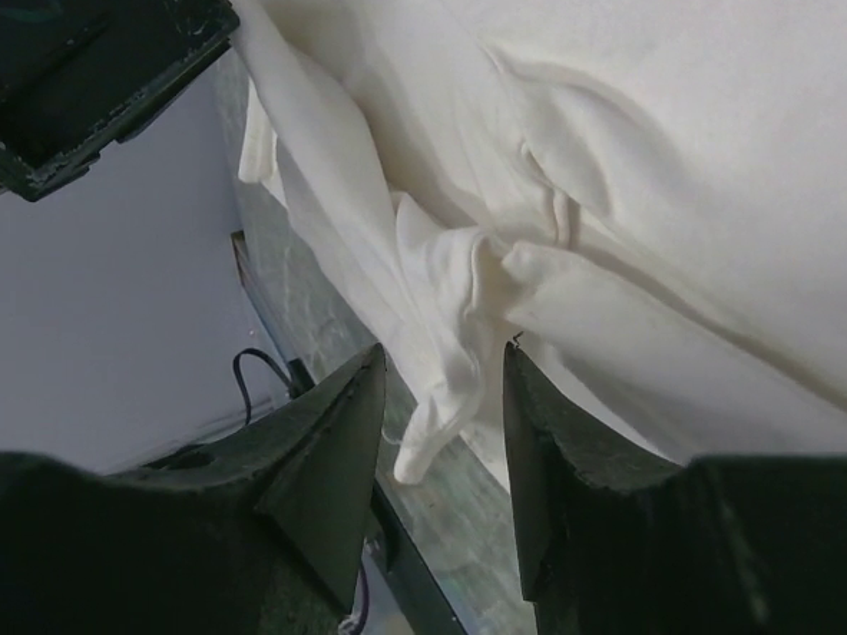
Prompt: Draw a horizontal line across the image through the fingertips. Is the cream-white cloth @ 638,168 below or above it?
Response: The cream-white cloth @ 638,168 appears above the fingertips in the image.

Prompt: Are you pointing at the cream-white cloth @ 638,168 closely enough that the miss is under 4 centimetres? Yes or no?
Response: No.

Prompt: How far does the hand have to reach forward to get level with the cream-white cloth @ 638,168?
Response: Close to 0.3 inches.

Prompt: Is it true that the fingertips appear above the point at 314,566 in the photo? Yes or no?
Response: Yes.

